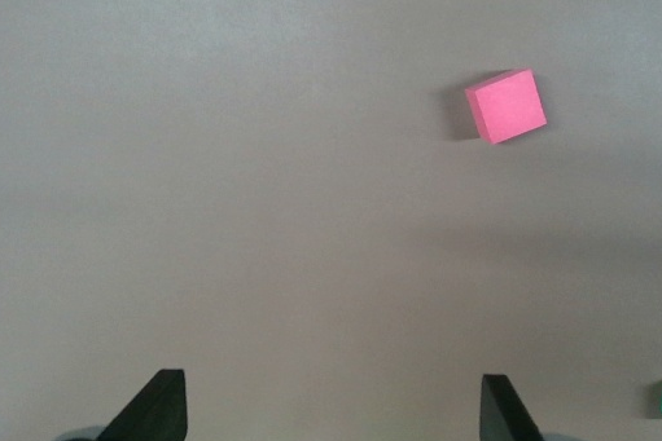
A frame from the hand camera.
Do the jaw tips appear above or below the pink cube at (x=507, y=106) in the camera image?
The jaw tips appear below the pink cube at (x=507, y=106) in the camera image.

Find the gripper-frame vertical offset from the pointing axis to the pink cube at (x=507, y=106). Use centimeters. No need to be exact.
The up/down offset of the pink cube at (x=507, y=106) from the tool axis, in the gripper's own frame, is 14 cm up.

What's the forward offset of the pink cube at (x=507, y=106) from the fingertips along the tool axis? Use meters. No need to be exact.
0.36 m more.

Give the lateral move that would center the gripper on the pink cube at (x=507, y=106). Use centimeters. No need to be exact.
For the pink cube at (x=507, y=106): 15 cm to the right.

